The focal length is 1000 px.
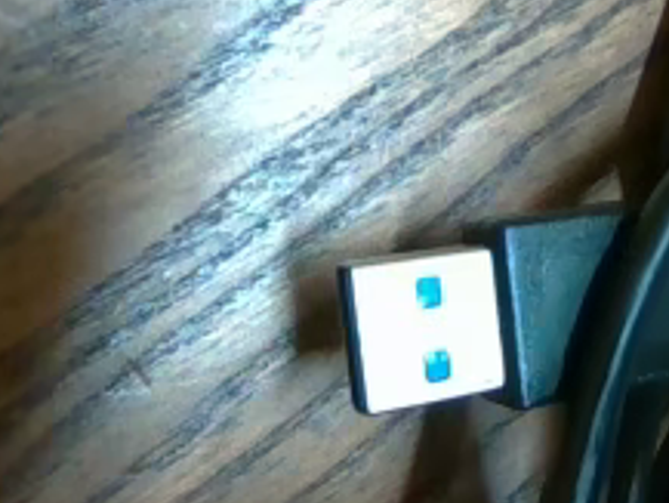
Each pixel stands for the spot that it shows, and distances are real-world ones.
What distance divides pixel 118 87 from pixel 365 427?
0.125 ft

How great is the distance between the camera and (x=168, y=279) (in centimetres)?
9.1

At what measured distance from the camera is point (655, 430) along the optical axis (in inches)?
3.94

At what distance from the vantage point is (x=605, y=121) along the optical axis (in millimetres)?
101

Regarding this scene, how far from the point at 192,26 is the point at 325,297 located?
0.03 metres

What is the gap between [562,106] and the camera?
10.0 centimetres

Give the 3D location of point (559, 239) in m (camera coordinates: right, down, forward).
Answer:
(0.019, -0.001, 0.085)

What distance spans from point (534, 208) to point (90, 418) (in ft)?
0.15

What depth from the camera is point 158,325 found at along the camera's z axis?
0.09 m

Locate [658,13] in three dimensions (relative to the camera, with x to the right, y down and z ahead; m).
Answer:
(0.034, -0.025, 0.102)

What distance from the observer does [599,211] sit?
0.09 meters

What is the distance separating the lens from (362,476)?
0.10m

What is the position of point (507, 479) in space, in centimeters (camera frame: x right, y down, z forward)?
(1.8, 2.4, 10.4)

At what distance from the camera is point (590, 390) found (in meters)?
0.09

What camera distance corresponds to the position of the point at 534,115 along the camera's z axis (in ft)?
0.33

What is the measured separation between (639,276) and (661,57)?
0.03 m

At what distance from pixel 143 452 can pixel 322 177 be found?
1.13 inches

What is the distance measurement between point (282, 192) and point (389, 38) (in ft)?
0.06
